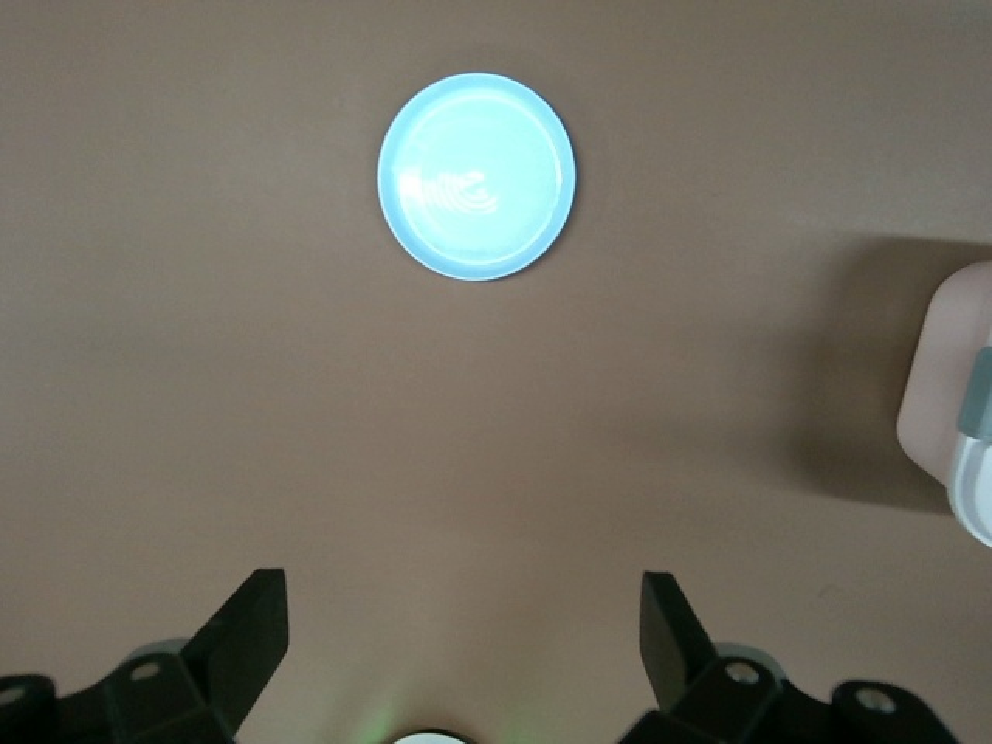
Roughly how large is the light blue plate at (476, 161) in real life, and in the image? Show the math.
Real span: about 18.5 cm
Edges: (477, 73), (477, 279)
Span in pixels = 279 - 73 = 206 px
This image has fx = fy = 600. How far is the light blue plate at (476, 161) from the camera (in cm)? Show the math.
Distance = focal length * real span / span in pixels = 600 * 18.5 / 206 = 53.9 cm
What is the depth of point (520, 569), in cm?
65.7
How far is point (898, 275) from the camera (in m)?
0.550
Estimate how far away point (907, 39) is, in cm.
50.9
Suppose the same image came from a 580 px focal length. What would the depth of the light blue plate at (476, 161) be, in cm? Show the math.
Distance = focal length * real span / span in pixels = 580 * 18.5 / 206 = 52.1 cm
